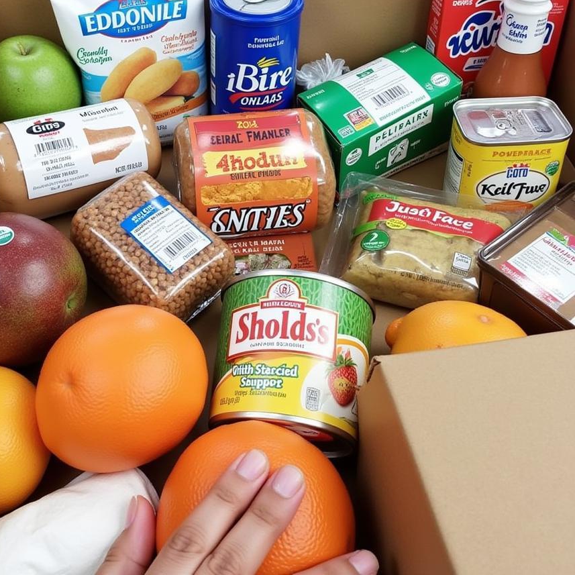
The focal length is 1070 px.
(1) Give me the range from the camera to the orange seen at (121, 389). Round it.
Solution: Approximately 53 centimeters
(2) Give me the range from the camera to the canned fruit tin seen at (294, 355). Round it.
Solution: Approximately 57 centimeters
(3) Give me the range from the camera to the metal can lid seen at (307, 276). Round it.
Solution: Approximately 60 centimeters
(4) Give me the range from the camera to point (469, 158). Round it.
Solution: Approximately 68 centimeters
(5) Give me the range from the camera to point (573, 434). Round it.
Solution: Approximately 48 centimeters
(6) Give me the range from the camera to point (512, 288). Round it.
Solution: Approximately 63 centimeters
